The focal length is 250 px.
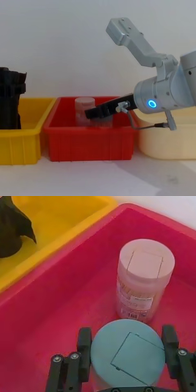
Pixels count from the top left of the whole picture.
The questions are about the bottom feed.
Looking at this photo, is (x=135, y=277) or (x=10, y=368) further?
(x=10, y=368)

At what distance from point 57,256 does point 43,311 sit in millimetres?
57

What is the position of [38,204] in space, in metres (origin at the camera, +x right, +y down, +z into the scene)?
(-0.088, -0.135, 0.372)

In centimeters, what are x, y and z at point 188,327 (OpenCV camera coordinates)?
(9.7, 3.6, 26.1)

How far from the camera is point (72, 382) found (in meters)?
0.125

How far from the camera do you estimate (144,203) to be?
0.286 meters

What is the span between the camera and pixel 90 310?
27.4cm

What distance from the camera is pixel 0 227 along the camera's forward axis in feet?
0.935

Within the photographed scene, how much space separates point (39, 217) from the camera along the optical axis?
1.193 ft

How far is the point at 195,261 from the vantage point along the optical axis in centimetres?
26.3

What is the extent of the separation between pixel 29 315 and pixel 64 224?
0.556 feet

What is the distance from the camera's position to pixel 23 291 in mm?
210

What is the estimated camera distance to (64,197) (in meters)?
0.332

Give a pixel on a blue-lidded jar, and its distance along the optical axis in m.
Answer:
[128,353], 0.152 m

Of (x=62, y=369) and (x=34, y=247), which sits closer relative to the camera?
(x=62, y=369)

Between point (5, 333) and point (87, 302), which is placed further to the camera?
point (87, 302)

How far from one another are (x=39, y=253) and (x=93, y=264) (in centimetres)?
7.0

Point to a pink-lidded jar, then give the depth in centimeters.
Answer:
(144, 278), 20.3 centimeters

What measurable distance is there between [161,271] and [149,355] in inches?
3.23
